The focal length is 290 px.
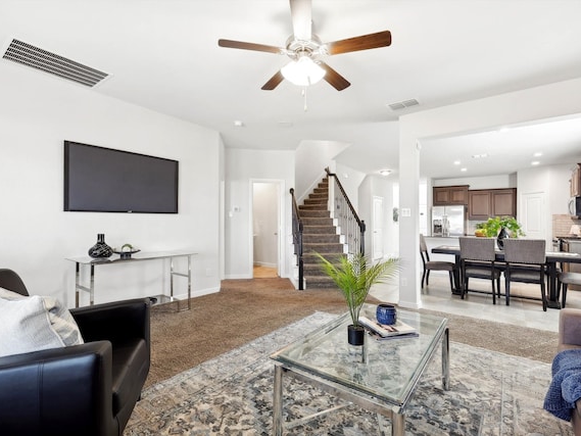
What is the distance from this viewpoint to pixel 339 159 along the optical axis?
7.35m

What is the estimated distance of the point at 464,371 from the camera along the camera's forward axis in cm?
229

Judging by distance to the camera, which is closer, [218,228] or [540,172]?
[218,228]

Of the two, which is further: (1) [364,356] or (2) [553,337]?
(2) [553,337]

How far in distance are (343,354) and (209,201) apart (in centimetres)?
367

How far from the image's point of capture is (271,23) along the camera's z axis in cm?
224

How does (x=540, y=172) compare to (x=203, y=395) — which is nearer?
(x=203, y=395)

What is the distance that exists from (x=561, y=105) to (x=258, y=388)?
4042 millimetres

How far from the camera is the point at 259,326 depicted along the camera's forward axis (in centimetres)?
328

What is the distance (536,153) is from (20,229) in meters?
8.64

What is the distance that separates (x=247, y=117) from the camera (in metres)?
4.28

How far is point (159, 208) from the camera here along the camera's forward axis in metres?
4.08

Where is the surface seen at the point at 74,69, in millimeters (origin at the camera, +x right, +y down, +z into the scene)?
(-2173, -1486, 2908)

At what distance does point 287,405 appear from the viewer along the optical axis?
185 centimetres

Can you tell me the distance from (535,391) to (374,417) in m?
1.21

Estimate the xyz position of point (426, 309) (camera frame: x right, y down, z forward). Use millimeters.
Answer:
(1832, 1240, 3957)

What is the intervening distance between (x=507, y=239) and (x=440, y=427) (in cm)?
344

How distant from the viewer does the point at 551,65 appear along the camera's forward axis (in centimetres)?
279

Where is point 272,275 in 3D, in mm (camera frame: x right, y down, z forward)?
(-412, 1272, 6489)

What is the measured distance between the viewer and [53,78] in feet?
10.1

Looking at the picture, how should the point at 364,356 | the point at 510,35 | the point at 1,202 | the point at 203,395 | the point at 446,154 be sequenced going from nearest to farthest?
the point at 364,356
the point at 203,395
the point at 510,35
the point at 1,202
the point at 446,154

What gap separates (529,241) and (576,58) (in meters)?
2.31

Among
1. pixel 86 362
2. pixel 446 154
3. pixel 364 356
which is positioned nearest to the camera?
pixel 86 362
